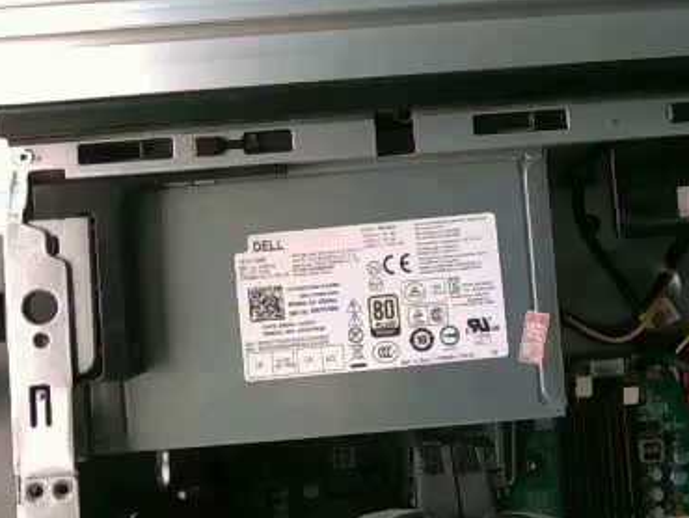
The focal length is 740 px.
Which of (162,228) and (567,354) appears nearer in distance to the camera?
(162,228)

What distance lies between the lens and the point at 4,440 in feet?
1.258

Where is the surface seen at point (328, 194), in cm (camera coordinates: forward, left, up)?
(21.7, 0.4, 1.9)

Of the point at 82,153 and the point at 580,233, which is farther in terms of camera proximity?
the point at 580,233

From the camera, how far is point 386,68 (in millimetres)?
371

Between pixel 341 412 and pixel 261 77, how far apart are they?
0.694 ft

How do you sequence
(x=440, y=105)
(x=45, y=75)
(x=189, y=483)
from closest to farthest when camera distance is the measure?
(x=440, y=105) < (x=189, y=483) < (x=45, y=75)

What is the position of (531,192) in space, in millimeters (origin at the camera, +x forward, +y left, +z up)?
(213, -55, 20)

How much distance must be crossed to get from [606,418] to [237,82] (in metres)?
0.246

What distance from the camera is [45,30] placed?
38.1 cm

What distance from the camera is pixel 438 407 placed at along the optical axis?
217mm

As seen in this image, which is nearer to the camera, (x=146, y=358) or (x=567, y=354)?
(x=146, y=358)

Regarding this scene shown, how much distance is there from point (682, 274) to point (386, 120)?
22.0 centimetres

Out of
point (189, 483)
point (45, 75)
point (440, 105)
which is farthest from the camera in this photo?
point (45, 75)

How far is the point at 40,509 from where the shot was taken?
8.23 inches

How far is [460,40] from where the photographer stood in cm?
36.8

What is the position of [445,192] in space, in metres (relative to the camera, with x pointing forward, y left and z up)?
(0.214, -0.030, 0.020)

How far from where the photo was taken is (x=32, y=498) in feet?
0.687

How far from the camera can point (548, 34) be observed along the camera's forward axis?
36.5 centimetres

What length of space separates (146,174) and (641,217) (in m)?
0.145

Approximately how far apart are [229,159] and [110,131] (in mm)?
34

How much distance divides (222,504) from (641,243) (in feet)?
0.787

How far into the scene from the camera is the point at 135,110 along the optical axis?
207 mm
